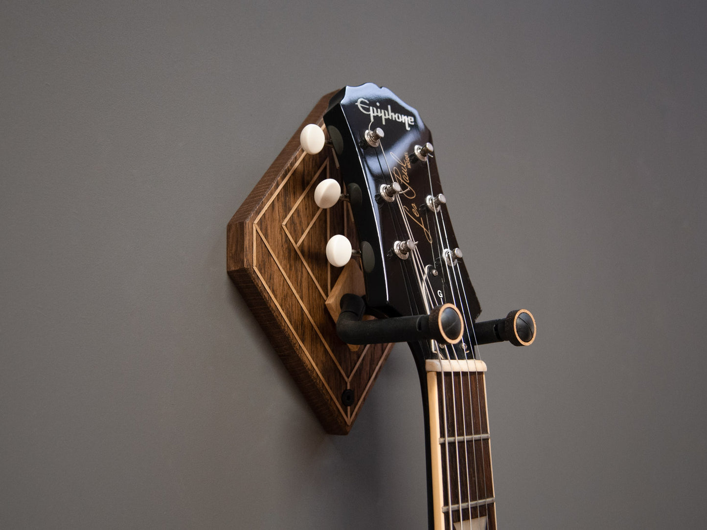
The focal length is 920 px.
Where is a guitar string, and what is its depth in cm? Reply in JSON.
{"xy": [454, 350], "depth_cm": 49.8}
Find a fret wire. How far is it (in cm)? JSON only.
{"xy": [470, 504], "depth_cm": 47.7}
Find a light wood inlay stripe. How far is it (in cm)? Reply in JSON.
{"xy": [300, 341], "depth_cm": 49.4}
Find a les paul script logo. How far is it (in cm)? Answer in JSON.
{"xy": [408, 191], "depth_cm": 51.4}
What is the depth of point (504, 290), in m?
0.65
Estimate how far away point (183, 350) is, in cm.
46.9
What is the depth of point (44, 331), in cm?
42.7
